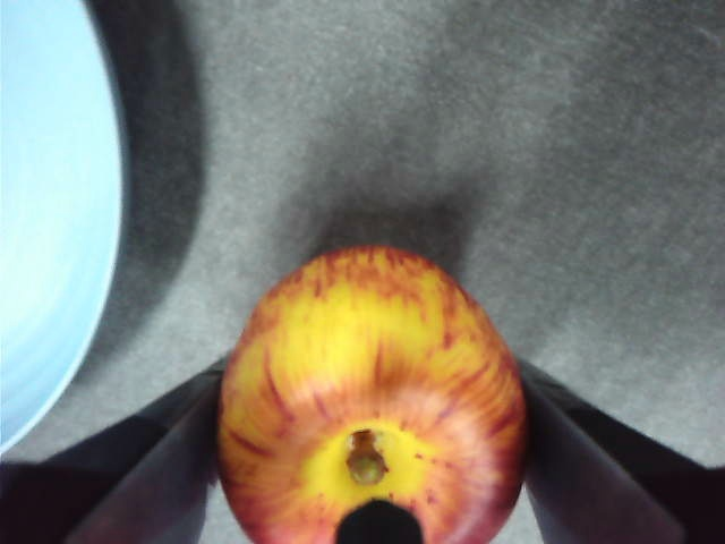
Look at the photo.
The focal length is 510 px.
Query: What depth would a depth sensor at the camera report for the apple at pixel [374, 387]?
Result: About 88 mm.
Query: What depth would a depth sensor at the camera report for pixel [343, 128]?
Result: About 147 mm.
Query: What depth would a depth sensor at the camera report for pixel [116, 261]?
Result: About 133 mm.
Query: What depth would a depth sensor at the camera report for pixel [528, 45]?
Result: About 142 mm.
Query: What depth would a depth sensor at the camera report for pixel [164, 423]?
Result: About 93 mm.
Query: What depth would a depth sensor at the camera report for pixel [404, 118]?
Result: About 147 mm.
Query: Looking at this photo, is pixel [67, 513] or pixel [577, 282] farther from where the picture was taken?
Result: It's pixel [577, 282].
